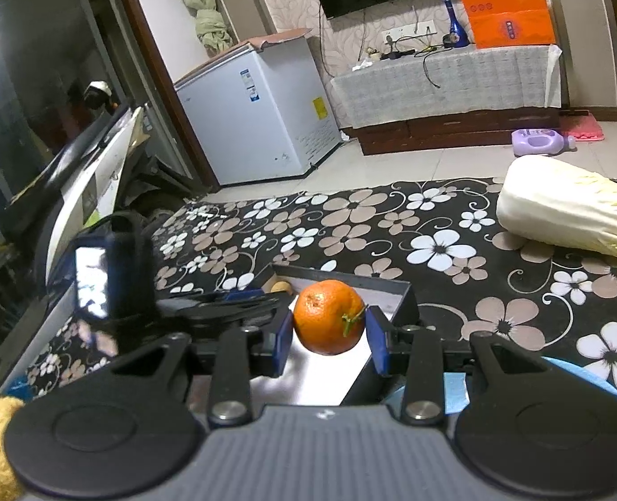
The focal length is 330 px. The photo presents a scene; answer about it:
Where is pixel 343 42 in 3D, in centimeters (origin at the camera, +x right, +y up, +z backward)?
(21.7, 135.8, -185.3)

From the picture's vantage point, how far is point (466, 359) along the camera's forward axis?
0.265 ft

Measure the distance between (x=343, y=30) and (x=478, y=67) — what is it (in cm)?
99.7

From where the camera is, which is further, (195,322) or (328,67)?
(328,67)

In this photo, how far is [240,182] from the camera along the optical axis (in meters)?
2.272

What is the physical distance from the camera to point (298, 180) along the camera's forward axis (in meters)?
1.977

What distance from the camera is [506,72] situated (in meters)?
1.161

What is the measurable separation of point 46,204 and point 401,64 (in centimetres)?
168.3

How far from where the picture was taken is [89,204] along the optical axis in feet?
3.311

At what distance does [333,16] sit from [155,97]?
1388 millimetres

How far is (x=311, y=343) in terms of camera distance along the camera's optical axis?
0.134 metres

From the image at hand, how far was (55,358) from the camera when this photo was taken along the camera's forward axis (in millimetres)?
460

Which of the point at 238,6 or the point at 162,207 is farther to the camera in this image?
the point at 238,6

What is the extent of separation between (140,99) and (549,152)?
104.82 inches

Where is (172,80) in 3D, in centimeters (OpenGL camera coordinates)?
(-98.9, 119.5, -199.9)

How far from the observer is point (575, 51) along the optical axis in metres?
1.101

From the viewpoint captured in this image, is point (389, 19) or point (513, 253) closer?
point (513, 253)

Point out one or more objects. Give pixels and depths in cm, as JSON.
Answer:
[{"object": "pale napa cabbage", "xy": [585, 210], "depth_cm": 21.7}]
